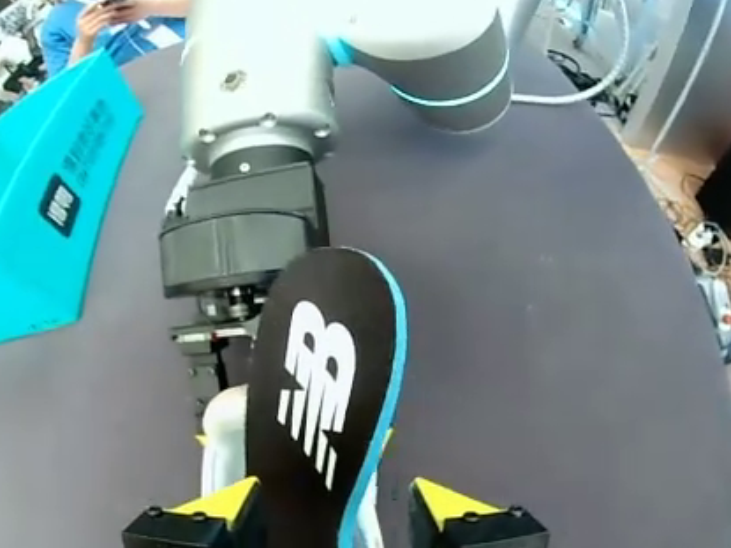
Input: How far does pixel (361, 104) lie from the point of view of this shot?
1) 868 millimetres
2) 416 millimetres
Output: 2)
Input: When you look at this photo, can you tell me which of the two, pixel (177, 348) or pixel (280, 217), is positioned farther away from the camera that took it?
1) pixel (280, 217)
2) pixel (177, 348)
Output: 2)
Input: Need the closer of pixel (601, 249) and pixel (243, 46) to the camera.
1) pixel (601, 249)
2) pixel (243, 46)
Output: 2)
Input: Who's farther from the camera here, pixel (376, 87) or pixel (451, 437)?
1) pixel (451, 437)
2) pixel (376, 87)
Output: 2)
Input: Compute the norm of the vector from pixel (361, 104) to pixel (280, 217).
1) 332 millimetres
2) 1467 millimetres
3) 158 millimetres
4) 698 millimetres
Output: 1)
Input: From pixel (376, 87), how far is pixel (451, 437)?
1) 407 millimetres
2) 262 millimetres
3) 168 millimetres
4) 108 millimetres
Output: 1)
